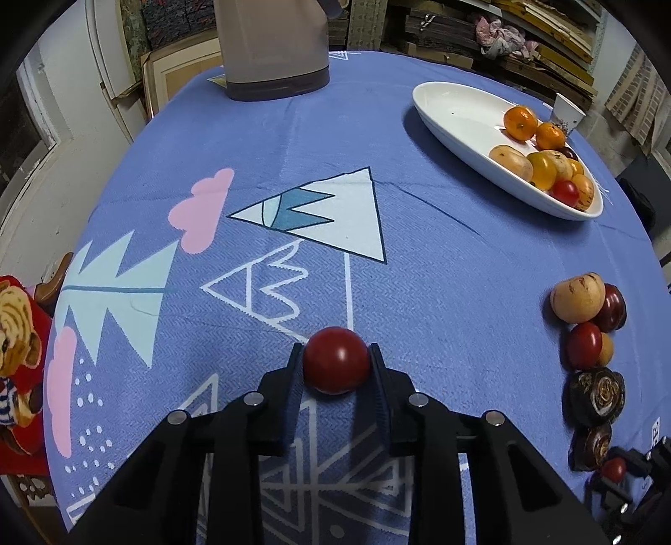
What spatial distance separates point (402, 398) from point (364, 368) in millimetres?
30

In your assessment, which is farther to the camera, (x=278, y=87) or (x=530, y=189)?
(x=278, y=87)

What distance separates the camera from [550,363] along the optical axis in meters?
0.125

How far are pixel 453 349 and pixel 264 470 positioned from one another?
12.0cm

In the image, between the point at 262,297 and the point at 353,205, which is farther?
the point at 353,205

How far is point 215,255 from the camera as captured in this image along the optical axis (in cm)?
15.5

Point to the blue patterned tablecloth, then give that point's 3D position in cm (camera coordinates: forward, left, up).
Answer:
(378, 273), at (15.2, -2.5, 0.7)

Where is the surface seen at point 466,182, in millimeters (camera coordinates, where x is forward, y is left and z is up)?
(193, -114, 90)

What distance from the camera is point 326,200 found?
0.177m

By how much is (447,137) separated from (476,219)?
0.074 meters

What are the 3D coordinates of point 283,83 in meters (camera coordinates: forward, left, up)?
(0.254, 0.069, 0.262)

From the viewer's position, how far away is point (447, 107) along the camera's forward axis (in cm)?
25.0

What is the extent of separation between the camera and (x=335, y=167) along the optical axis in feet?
0.640

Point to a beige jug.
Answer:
(272, 46)

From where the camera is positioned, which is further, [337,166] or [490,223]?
[337,166]

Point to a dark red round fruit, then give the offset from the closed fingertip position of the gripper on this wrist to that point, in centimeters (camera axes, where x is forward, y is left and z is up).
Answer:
(337, 359), offset (-2.6, 0.0, 0.4)

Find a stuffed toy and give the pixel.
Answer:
[16, 348]

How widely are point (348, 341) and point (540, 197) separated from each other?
18.4cm

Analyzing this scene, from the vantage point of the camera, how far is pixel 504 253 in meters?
0.162

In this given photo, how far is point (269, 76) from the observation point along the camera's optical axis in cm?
24.1

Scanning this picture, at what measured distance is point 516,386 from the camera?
4.73 inches
